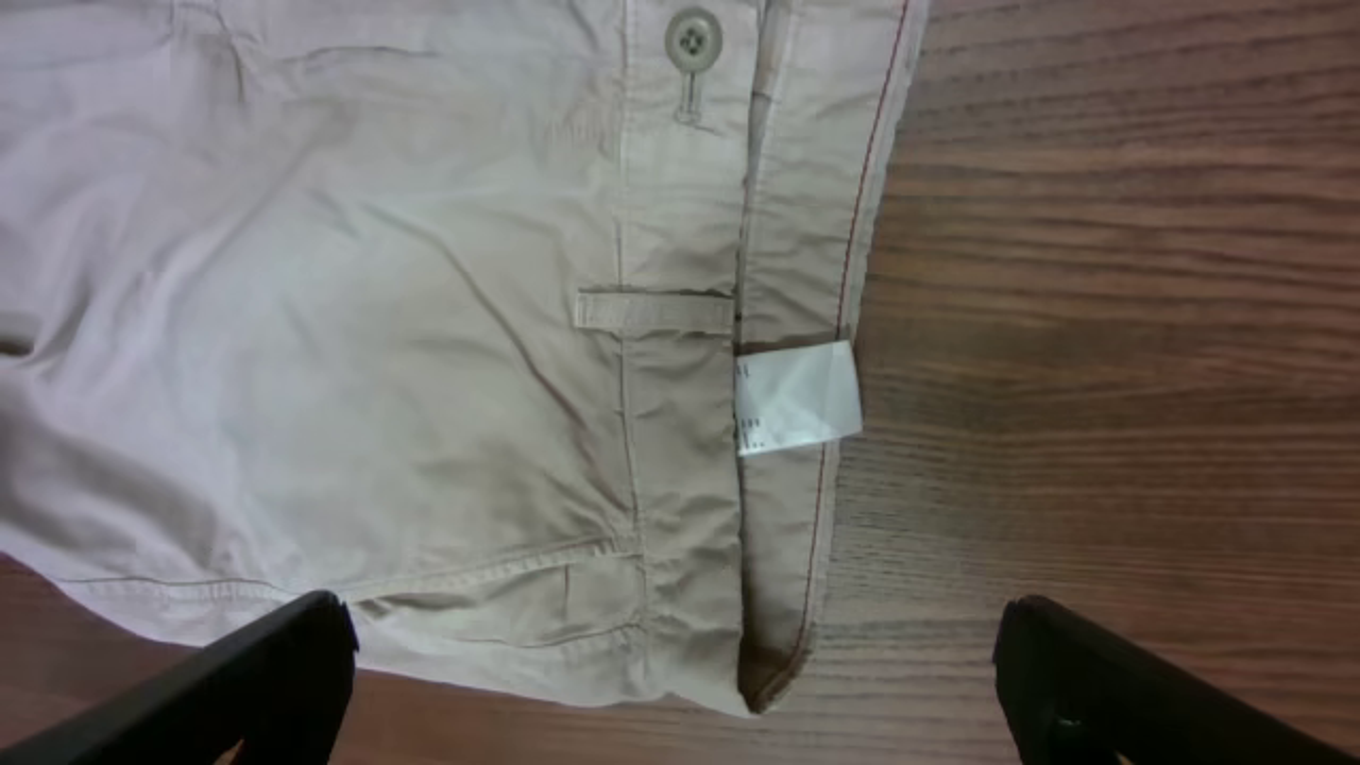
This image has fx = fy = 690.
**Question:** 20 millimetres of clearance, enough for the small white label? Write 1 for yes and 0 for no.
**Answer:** 0

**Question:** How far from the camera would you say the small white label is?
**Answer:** Approximately 243 millimetres.

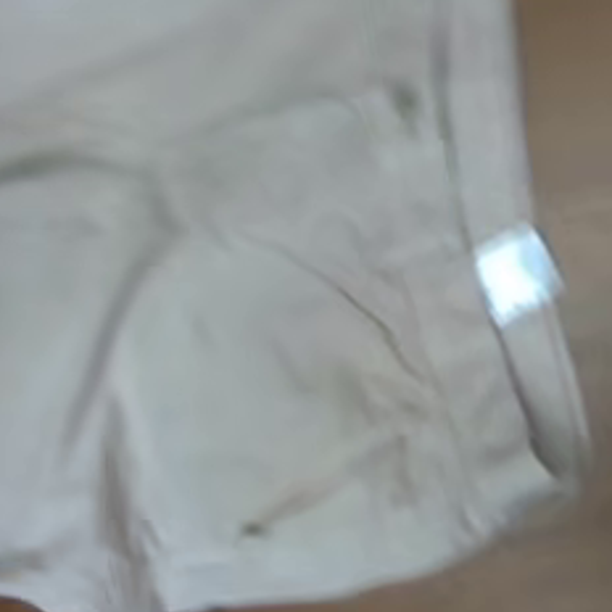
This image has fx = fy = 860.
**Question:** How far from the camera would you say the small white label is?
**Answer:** Approximately 480 millimetres.

